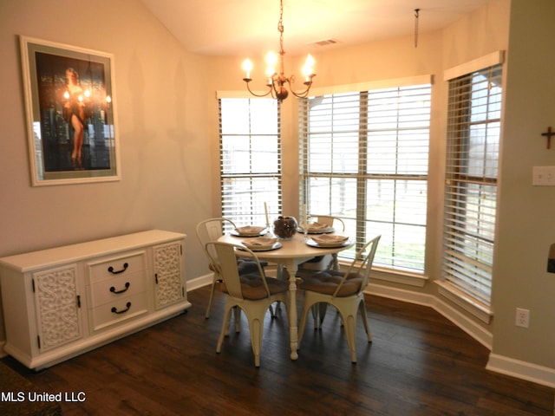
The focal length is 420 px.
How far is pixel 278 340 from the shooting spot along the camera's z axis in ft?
10.9

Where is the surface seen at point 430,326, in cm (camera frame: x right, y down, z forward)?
(130, 100, 355)

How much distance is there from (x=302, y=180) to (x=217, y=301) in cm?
167

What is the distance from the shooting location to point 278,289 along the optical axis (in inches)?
121

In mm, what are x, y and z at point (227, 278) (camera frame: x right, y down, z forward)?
(-355, 503, 2980)

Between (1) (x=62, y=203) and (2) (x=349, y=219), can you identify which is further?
(2) (x=349, y=219)

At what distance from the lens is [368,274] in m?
3.07

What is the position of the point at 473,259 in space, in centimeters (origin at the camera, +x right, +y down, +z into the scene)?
(161, 42, 344)

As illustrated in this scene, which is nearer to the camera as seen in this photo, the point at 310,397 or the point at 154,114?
the point at 310,397

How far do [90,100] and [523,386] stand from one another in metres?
3.77

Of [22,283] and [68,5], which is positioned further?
[68,5]

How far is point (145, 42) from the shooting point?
389cm

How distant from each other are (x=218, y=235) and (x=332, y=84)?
2.01 metres

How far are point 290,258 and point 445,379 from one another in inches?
50.0

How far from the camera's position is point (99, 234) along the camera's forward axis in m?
3.61

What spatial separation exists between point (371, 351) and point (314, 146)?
95.9 inches

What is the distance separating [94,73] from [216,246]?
1.87m

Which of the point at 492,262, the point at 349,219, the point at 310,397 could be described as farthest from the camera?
the point at 349,219

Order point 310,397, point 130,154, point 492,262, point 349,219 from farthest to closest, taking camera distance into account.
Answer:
point 349,219, point 130,154, point 492,262, point 310,397

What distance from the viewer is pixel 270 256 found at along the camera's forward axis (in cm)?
290

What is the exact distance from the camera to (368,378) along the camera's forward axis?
8.95 feet

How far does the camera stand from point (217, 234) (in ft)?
13.7

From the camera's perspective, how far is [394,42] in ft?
13.3
